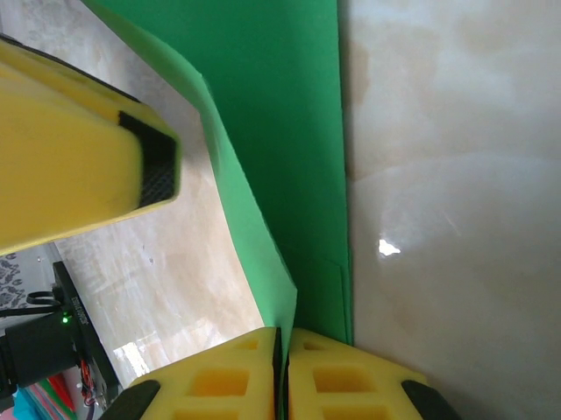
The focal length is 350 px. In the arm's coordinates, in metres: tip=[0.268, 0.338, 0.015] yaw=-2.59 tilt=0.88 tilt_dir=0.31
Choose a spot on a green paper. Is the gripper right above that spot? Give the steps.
Green paper: pixel (289, 105)
Where the gripper would land: (295, 336)
Offset right in the picture ≈ 0.001 m
Offset up in the picture ≈ 0.062 m
Picture right, in the arm's axes = (cos(yaw), sin(yaw)) = (cos(-2.59), sin(-2.59)) = (-0.852, -0.524)
Picture up, in the arm's axes = (-sin(yaw), cos(yaw)) = (0.524, -0.852)
Move = offset right × picture right + offset up × picture up = 0.001 × (-0.852, -0.524) + 0.062 × (0.524, -0.852) = (0.032, -0.053) m
Goal = tip + move = (0.268, 0.338) + (0.032, -0.053) = (0.300, 0.285) m
Length of the move = √(0.032² + (-0.053)²) = 0.062 m
Lined up (within 0.02 m)? 0.062 ≥ 0.02, so no
